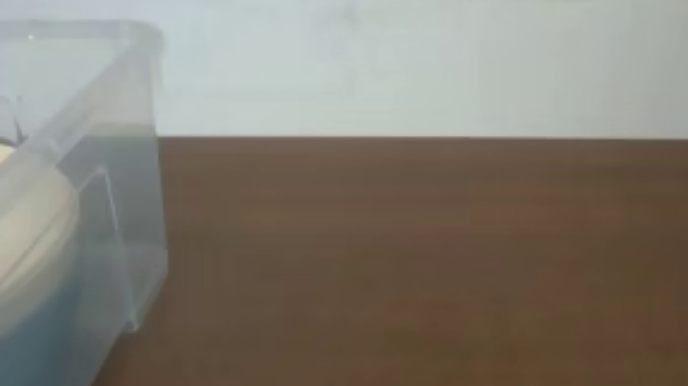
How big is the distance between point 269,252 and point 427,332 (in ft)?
0.412

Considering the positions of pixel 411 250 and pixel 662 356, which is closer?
pixel 662 356

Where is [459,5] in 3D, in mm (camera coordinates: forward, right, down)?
(581, 88, -140)

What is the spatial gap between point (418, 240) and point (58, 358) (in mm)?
219

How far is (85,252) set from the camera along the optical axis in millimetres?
359

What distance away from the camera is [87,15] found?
629 mm

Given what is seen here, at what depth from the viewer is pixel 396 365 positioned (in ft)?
1.253

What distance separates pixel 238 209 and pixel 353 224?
0.267 ft

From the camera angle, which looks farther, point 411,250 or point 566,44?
point 566,44

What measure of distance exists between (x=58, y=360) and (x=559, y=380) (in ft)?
0.732

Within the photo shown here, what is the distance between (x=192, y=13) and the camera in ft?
2.022

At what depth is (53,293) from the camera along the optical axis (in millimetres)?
335

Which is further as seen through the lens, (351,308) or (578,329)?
(351,308)

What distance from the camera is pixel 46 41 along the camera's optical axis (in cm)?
43.6

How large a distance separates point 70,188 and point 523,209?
0.289 metres

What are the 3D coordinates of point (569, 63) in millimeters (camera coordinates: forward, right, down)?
(587, 175, -100)

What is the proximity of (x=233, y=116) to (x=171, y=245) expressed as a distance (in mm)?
177

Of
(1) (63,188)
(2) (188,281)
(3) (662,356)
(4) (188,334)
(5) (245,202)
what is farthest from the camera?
(5) (245,202)

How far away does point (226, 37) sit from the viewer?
62.0 centimetres

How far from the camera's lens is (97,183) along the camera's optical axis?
364mm

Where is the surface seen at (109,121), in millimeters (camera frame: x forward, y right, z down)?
(369, -103, -32)

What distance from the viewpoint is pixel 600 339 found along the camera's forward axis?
0.384 m

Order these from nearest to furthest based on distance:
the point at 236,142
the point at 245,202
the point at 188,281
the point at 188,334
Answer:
the point at 188,334, the point at 188,281, the point at 245,202, the point at 236,142
